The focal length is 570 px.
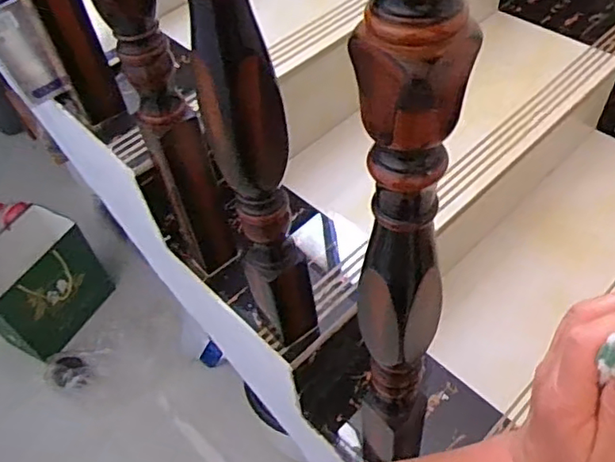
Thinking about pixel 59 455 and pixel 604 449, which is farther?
pixel 59 455

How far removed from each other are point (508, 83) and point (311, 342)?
0.684 metres

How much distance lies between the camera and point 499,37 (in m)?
1.089

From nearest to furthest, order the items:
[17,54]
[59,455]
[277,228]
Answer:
[277,228] < [17,54] < [59,455]

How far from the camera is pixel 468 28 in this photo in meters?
0.283

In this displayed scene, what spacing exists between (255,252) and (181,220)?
0.194 metres

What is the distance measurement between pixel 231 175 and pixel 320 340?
0.948 ft

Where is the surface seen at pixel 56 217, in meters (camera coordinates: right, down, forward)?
(-0.621, -0.032, 1.421)

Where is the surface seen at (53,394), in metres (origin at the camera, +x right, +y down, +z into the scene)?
(-0.619, 0.397, 1.398)

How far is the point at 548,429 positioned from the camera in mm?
298

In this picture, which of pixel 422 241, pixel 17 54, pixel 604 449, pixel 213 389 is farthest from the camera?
pixel 213 389

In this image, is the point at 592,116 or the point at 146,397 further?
the point at 146,397

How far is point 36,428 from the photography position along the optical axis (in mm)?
1382

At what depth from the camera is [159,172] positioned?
0.708m

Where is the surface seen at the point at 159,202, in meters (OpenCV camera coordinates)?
(-0.191, -0.037, 0.739)

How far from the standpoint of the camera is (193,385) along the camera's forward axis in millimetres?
1563

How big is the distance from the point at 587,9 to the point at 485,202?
475 millimetres

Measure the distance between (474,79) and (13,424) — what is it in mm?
1306

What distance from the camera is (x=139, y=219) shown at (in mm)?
1160

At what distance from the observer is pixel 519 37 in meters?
1.070

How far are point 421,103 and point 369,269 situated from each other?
0.559 ft

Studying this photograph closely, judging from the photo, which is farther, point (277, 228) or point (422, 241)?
point (277, 228)

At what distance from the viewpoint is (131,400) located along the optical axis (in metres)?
1.463
